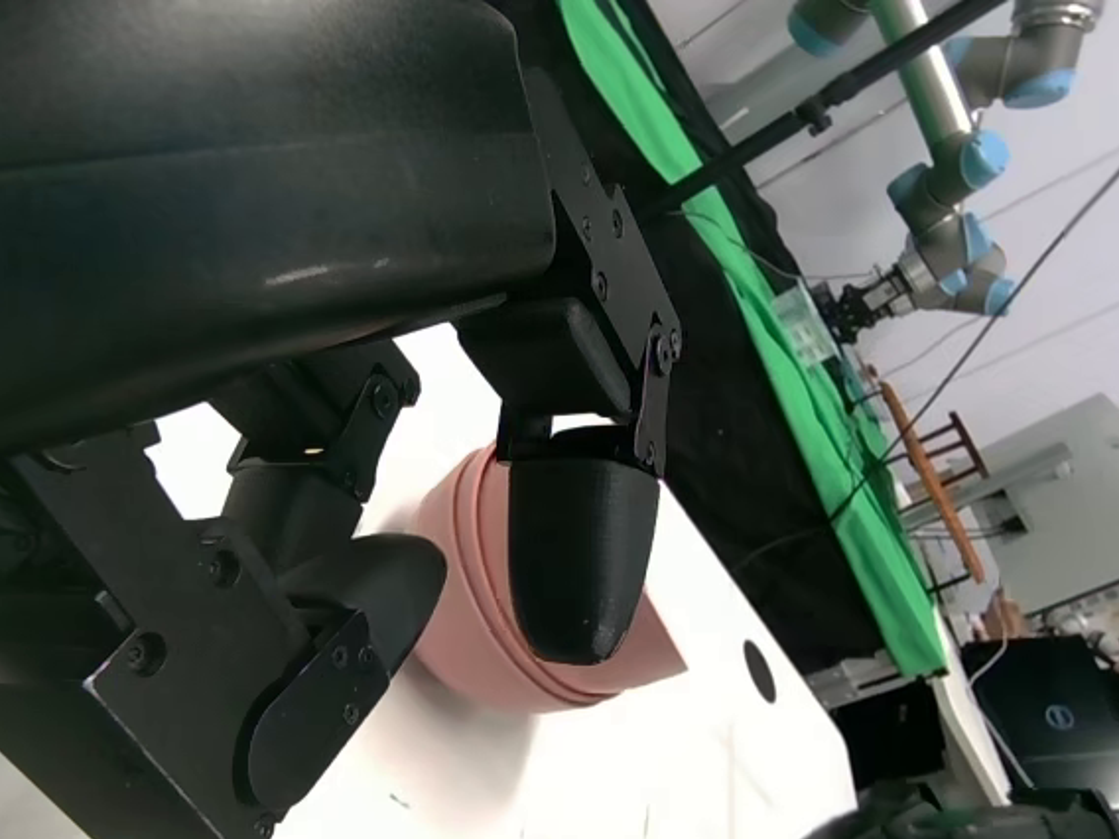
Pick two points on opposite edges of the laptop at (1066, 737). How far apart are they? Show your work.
Real size ≈ 21.2 cm
Edges: (1018, 763), (1114, 712)
Size in pixels = sqrt((1114 - 1018)^2 + (763 - 712)^2) = 109 px
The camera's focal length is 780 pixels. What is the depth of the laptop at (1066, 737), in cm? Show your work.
Distance from the camera = focal length * real size / size in pixels = 780 * 21.2 / 109 = 151.7 cm
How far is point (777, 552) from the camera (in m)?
1.108
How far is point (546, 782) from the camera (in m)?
0.366
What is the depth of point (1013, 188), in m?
1.901
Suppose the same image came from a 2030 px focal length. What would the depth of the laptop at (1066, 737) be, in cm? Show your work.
Distance from the camera = focal length * real size / size in pixels = 2030 * 21.2 / 109 = 394.8 cm
